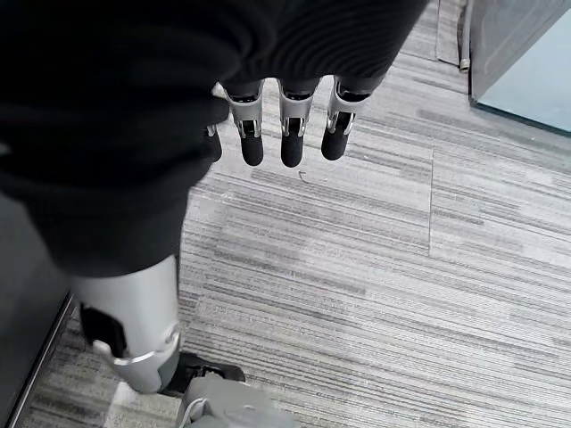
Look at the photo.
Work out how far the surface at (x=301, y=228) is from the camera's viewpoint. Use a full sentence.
In camera coordinates, the surface at (x=301, y=228) has a depth of 628 mm.
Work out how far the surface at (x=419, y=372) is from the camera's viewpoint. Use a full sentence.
In camera coordinates, the surface at (x=419, y=372) has a depth of 555 mm.
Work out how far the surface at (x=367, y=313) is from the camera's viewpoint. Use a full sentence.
In camera coordinates, the surface at (x=367, y=313) has a depth of 581 mm.
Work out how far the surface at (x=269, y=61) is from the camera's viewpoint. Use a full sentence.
In camera coordinates, the surface at (x=269, y=61) has a depth of 80 mm.
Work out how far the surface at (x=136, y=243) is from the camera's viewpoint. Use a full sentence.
In camera coordinates, the surface at (x=136, y=243) has a depth of 63 mm.
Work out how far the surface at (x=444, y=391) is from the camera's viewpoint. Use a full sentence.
In camera coordinates, the surface at (x=444, y=391) has a depth of 548 mm.
